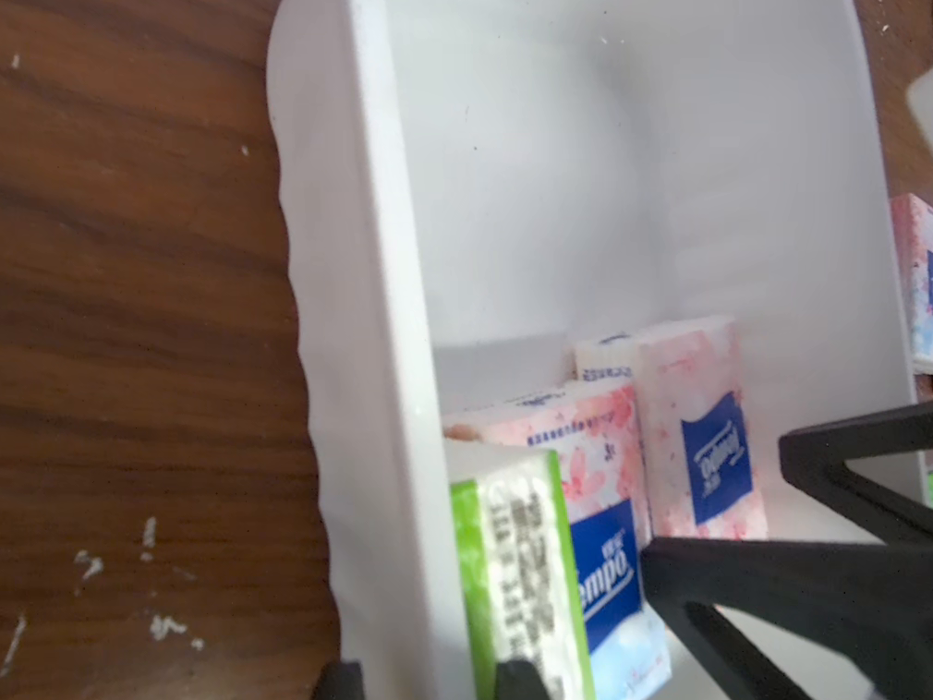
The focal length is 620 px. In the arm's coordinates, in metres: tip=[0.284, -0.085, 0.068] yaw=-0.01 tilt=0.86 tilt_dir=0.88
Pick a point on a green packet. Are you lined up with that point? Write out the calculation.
Green packet: pixel (516, 583)
Spot straight below the gripper: (444, 669)
Error right in the image: about 0.012 m
Error up in the image: about 0.011 m
Image right, in the arm's axes = (cos(yaw), sin(yaw)) = (cos(-0.01), sin(-0.01)) = (1.000, -0.010)
Image up, in the arm's axes = (-sin(yaw), cos(yaw)) = (0.010, 1.000)
Move = error right * image right + error up * image up = 0.012 * (1.000, -0.010) + 0.011 * (0.010, 1.000) = (0.012, 0.011) m
New position = tip + move = (0.284, -0.085) + (0.012, 0.011) = (0.296, -0.074) m
Length of the move = sqrt(0.012^2 + 0.011^2) = 0.016 m
Lined up (within 0.02 m)? 0.016 < 0.02, so yes
